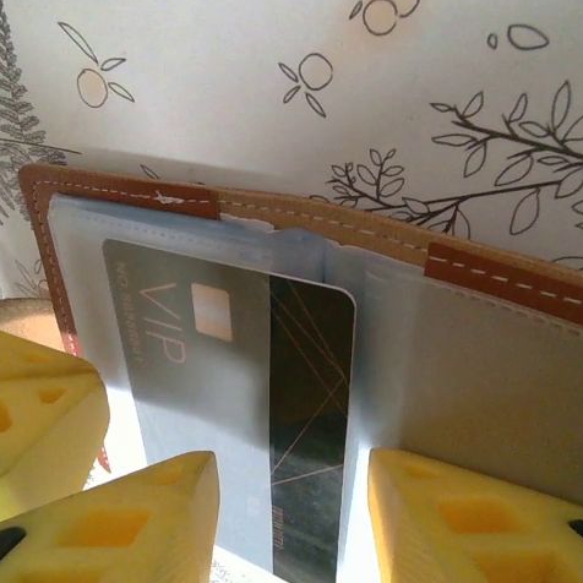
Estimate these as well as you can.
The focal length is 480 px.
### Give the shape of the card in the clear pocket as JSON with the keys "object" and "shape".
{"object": "card", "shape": "rectangle with rounded corners"}

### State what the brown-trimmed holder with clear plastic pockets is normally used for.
Holding cards

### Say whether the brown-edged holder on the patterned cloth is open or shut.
It is lying open.

### In the end effector's frame, what displacement reaches the dark grey VIP credit card at <224, 350>? Reply in plain English.
The three-part move needed to put the fingertips on the dark grey VIP credit card at <224, 350> is 0.014 m left, 0.019 m up and 0.013 m forward.

